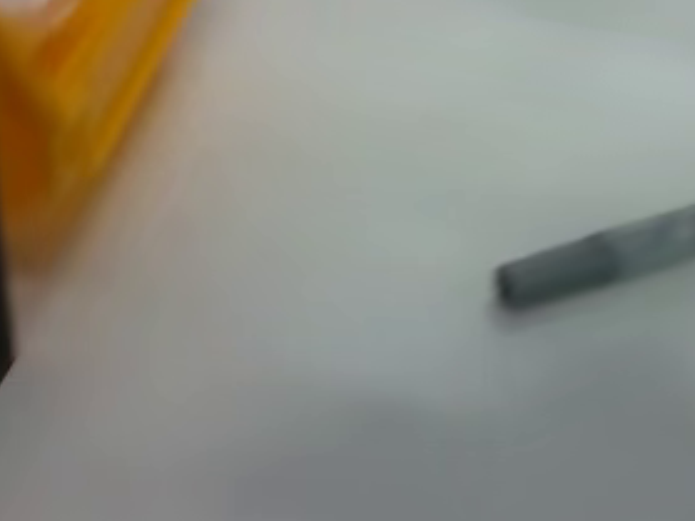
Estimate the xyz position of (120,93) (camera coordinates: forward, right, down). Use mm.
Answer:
(413, -62, -46)

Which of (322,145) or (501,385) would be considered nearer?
(501,385)

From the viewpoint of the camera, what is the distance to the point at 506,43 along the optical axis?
50.6 cm

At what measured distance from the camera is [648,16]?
1.719 ft

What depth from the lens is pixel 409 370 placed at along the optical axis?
401 millimetres

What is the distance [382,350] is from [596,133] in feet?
0.389

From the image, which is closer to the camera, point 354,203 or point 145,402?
point 145,402

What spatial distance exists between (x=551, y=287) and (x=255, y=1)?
16.1 centimetres

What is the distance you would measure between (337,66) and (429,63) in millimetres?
31

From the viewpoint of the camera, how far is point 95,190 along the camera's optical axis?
439mm

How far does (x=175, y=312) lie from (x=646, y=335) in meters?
0.128

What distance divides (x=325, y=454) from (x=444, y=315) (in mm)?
58

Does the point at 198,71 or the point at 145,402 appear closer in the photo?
the point at 145,402

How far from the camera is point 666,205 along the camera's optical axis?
1.496ft

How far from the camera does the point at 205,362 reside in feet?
1.302

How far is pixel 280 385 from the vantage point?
1.292 feet

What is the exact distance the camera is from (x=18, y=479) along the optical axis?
36.7 cm

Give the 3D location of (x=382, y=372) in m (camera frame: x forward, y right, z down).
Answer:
(0.399, 0.009, 0.029)

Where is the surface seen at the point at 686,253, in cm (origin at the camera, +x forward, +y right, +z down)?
(43.2, 9.6, -0.2)

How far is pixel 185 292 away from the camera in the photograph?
1.356ft

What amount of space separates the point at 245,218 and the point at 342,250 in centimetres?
3.0
